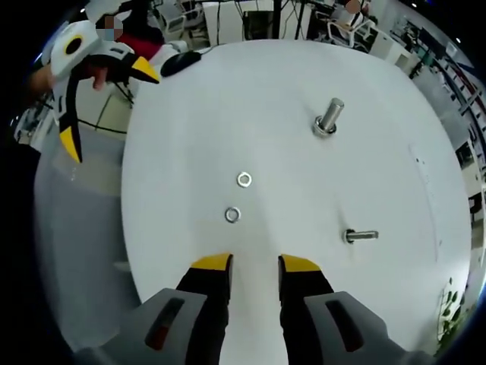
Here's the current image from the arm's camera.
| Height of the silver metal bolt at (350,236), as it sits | 2in |
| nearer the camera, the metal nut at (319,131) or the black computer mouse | the metal nut |
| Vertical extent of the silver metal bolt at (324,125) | 3in |
